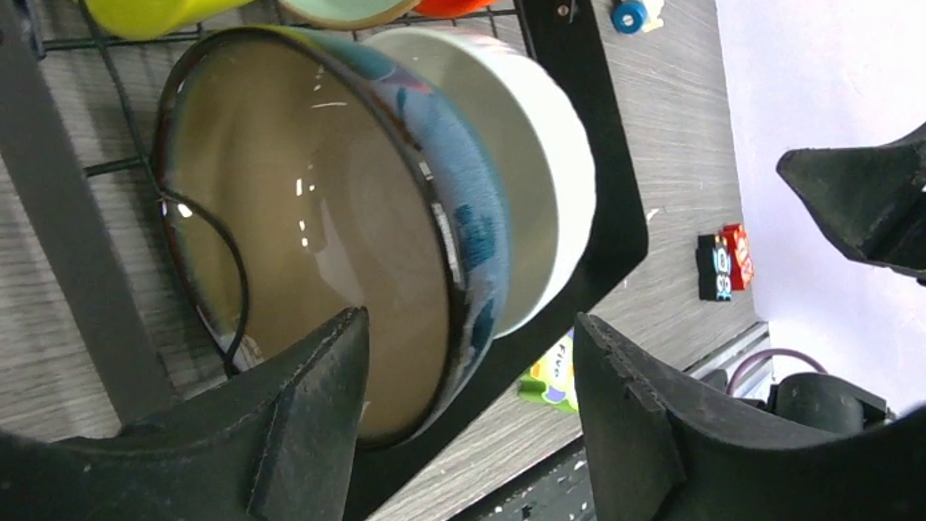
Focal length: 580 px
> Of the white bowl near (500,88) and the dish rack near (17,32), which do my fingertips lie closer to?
the white bowl
